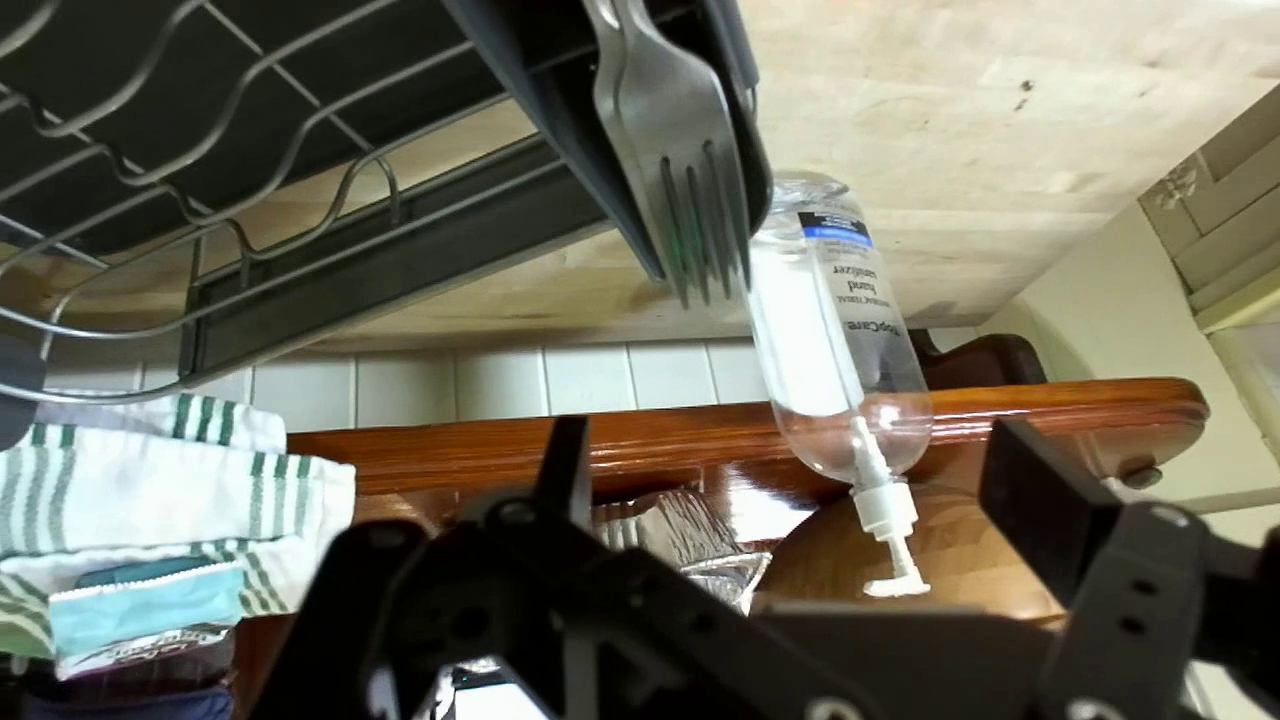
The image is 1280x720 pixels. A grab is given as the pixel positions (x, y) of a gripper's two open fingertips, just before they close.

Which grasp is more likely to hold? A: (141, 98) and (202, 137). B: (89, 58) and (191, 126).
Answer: A

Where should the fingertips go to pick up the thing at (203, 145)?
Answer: [[178, 67], [255, 124]]

